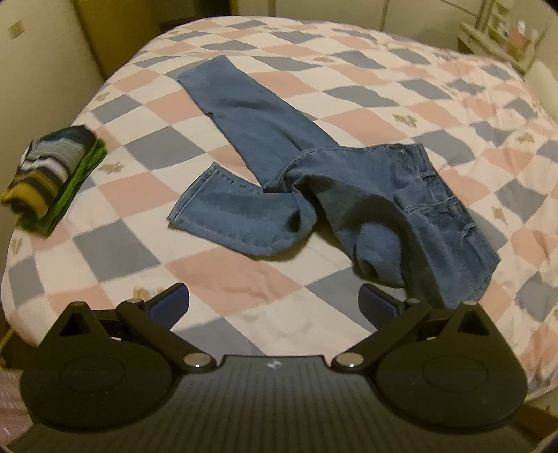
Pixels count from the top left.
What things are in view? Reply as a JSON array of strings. ["patterned bedspread", "dark blue-grey garment", "folded striped cloth", "green item under the folded cloth", "black gripper"]
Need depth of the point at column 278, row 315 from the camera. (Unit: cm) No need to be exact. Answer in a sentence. It's roughly 37 centimeters from the lens.
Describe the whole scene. A dark blue-grey garment lies loosely spread on a bed covered with a pale patchwork-patterned cover. A folded striped cloth sits near the left edge of the bed. Two black gripper fingers reach in from the bottom of the view.
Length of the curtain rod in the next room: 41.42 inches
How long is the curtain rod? 41.42 inches
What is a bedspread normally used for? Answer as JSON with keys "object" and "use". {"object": "bedspread", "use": "covering a bed"}
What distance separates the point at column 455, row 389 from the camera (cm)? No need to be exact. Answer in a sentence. I'd say 4 centimeters.
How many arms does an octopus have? Eight arms
